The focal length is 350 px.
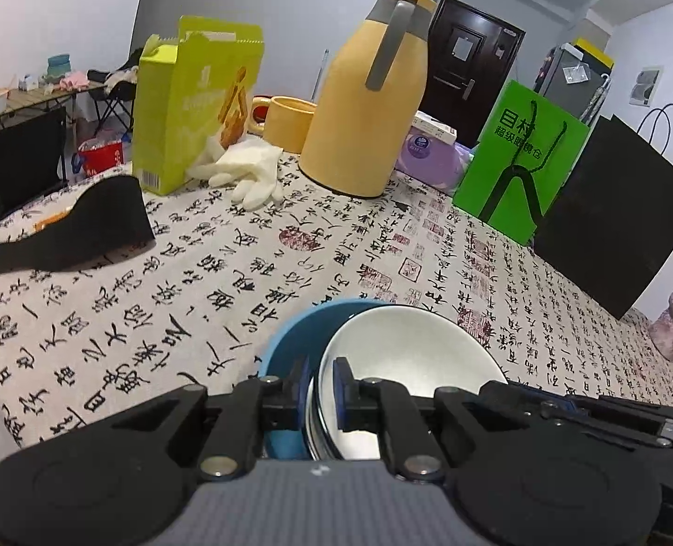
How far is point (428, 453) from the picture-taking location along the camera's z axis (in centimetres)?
6.3

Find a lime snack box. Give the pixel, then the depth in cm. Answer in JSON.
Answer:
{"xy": [189, 104], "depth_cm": 31.8}

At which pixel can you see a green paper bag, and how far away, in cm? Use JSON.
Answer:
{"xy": [524, 155], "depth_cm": 54.9}

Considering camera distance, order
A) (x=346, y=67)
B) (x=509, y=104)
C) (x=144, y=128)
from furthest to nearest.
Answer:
(x=509, y=104)
(x=346, y=67)
(x=144, y=128)

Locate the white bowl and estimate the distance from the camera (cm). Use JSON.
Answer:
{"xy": [412, 342], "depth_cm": 18.4}

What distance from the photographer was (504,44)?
3.52 metres

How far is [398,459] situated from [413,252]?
391 mm

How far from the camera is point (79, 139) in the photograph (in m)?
1.62

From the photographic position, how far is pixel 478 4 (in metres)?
3.34

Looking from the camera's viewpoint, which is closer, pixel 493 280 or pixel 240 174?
pixel 240 174

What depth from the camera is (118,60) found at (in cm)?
184.8

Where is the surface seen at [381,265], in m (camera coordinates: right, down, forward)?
(0.051, -0.008, 0.390)

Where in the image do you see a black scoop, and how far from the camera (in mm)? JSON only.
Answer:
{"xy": [77, 230], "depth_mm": 248}

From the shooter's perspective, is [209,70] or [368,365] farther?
[209,70]

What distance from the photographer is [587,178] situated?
51.1 centimetres

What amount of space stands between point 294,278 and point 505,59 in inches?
195.34

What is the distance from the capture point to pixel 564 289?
1.800 feet

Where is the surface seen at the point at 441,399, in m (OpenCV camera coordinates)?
(0.031, 0.036, 0.093)

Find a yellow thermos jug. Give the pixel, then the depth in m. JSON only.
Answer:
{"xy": [371, 109], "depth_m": 0.424}

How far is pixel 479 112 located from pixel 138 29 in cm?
442.6

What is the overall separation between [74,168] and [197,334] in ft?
5.90

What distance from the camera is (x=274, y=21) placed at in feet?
7.93

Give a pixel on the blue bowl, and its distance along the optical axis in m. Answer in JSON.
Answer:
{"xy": [289, 342], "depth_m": 0.171}
